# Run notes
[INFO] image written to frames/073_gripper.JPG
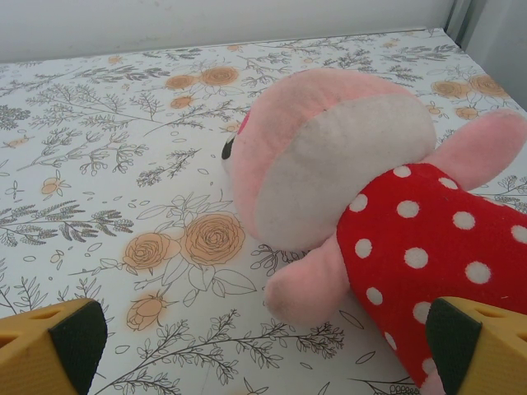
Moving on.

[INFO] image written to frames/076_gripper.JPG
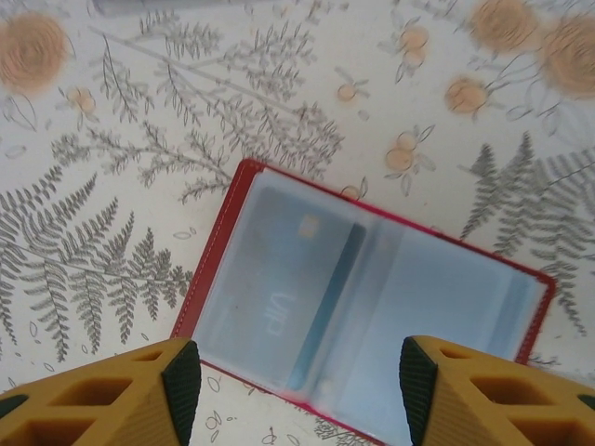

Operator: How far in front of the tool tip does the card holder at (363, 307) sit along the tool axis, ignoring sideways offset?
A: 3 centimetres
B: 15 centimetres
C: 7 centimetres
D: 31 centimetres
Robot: C
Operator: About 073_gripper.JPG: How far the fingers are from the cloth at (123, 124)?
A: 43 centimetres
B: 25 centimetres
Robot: B
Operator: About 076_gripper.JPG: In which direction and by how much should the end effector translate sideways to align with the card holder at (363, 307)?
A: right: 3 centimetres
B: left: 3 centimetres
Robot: A
